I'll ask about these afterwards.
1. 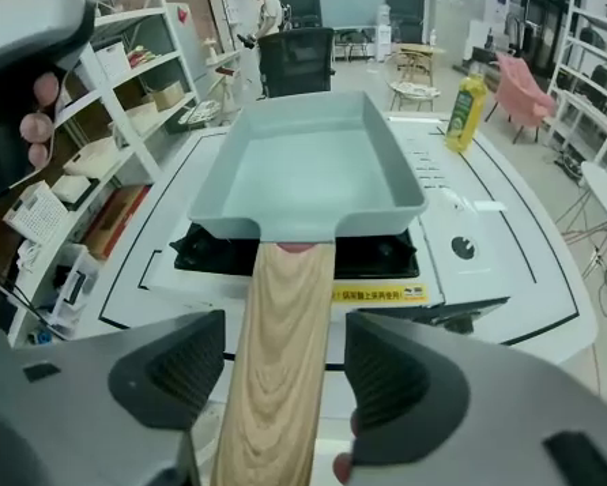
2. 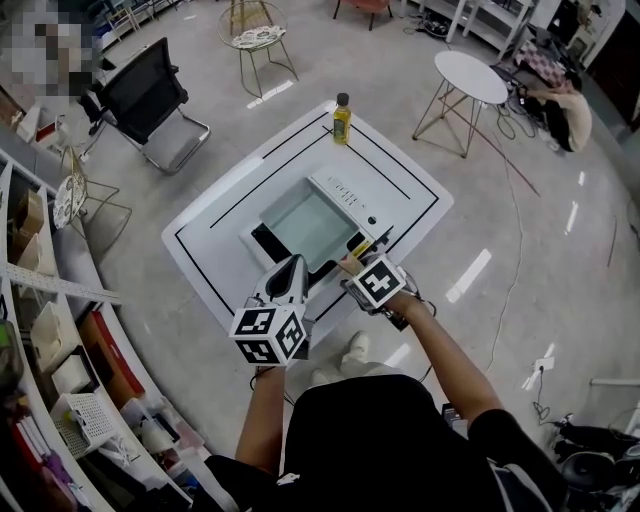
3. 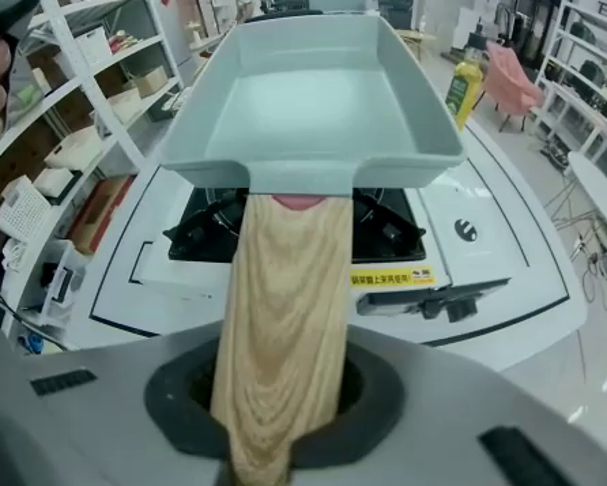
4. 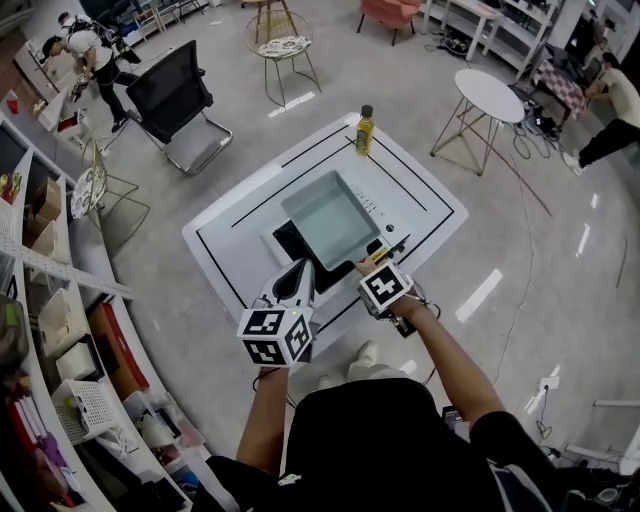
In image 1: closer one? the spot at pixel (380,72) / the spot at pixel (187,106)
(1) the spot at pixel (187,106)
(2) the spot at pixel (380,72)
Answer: (1) the spot at pixel (187,106)
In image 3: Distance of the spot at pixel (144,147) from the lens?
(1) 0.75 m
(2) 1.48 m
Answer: (2) 1.48 m
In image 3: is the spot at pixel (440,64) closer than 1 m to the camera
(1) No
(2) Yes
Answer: (1) No
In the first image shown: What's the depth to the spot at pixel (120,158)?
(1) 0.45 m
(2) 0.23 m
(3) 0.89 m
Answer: (3) 0.89 m
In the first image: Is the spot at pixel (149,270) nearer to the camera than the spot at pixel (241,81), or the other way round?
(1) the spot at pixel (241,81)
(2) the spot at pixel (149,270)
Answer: (2) the spot at pixel (149,270)
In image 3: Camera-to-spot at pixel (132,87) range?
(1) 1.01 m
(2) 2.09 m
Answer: (1) 1.01 m
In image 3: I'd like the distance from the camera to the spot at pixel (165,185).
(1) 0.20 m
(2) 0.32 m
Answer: (2) 0.32 m
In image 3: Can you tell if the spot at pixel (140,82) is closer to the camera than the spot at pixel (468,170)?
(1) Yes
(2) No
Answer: (2) No
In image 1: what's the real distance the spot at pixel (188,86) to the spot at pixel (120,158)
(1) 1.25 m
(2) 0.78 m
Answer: (1) 1.25 m
